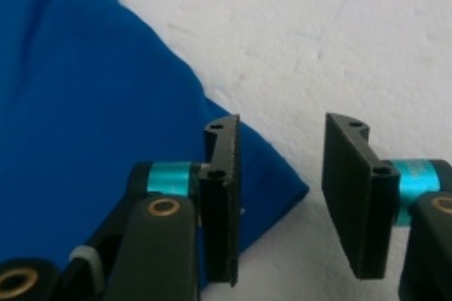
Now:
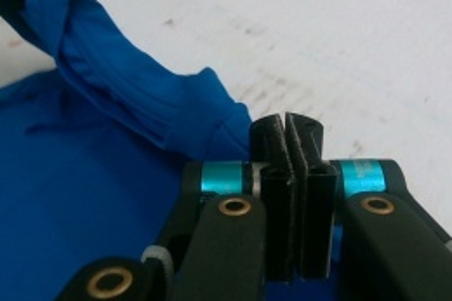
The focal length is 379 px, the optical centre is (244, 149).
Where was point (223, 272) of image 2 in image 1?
on the gripper
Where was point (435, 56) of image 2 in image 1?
out of view
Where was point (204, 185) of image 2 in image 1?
on the gripper
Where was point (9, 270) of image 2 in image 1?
out of view
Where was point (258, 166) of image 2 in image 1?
on the gripper
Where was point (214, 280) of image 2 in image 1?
on the gripper
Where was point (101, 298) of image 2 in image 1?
on the gripper
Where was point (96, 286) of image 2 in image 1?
on the gripper
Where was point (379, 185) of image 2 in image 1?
on the gripper
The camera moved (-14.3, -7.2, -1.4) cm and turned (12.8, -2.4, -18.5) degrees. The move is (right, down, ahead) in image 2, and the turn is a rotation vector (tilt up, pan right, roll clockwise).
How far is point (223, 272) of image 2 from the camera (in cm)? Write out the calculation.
Match in image 1: it moves with the camera, so can't triangulate
Estimated depth ≈ 5.6 cm
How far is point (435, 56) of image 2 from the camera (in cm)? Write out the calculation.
Match in image 1: out of view, so can't triangulate
Estimated depth ≈ 29.1 cm
